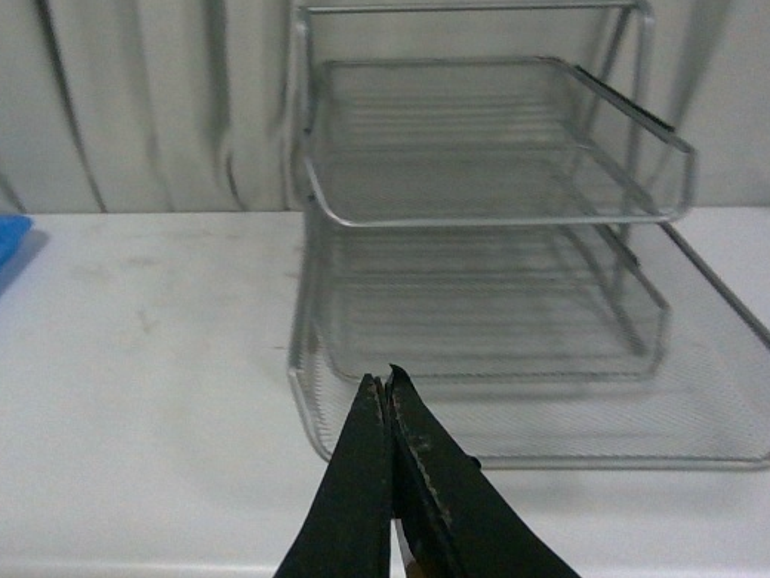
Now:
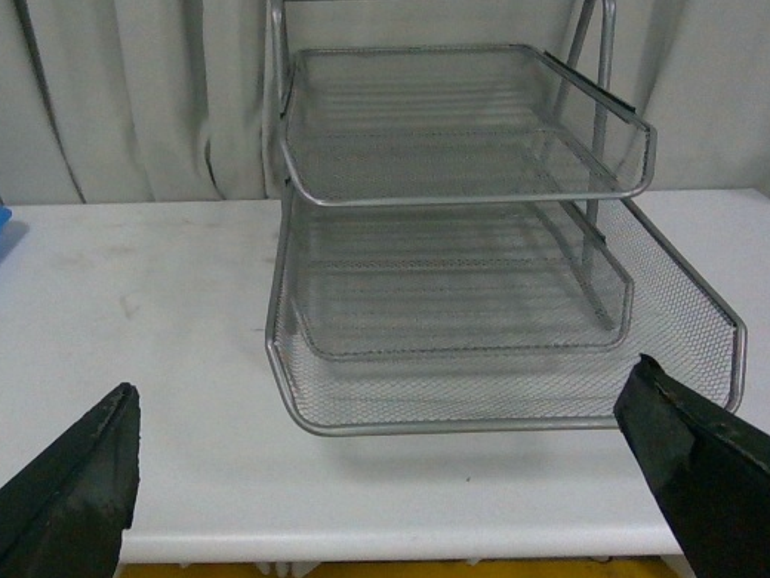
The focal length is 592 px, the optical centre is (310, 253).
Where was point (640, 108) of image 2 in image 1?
[676, 124]
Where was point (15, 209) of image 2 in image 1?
[36, 218]
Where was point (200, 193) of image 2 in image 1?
[221, 204]
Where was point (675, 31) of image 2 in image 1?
[713, 45]
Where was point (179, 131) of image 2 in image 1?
[201, 142]
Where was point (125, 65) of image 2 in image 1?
[148, 76]
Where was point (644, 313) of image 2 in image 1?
[682, 342]
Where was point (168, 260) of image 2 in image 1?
[187, 273]
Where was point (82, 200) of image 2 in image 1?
[103, 210]
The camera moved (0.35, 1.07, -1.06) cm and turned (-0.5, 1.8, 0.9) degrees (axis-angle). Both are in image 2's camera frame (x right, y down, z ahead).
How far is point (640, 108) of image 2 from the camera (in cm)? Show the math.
Same point in image 1: (676, 124)
Lens distortion: small
Corrected for the turn = (676, 124) rotated by (0.5, -1.8, -0.9) degrees = (649, 116)
Shift in x = 649 - 640 = 9 px, too small to triangulate
Depth ≈ 67.1 cm
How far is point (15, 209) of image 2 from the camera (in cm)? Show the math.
Same point in image 1: (36, 218)
Lens distortion: small
Corrected for the turn = (36, 218) rotated by (0.5, -1.8, -0.9) degrees = (12, 217)
Shift in y = 217 - 209 = 8 px, too small to triangulate
Depth ≈ 75.1 cm
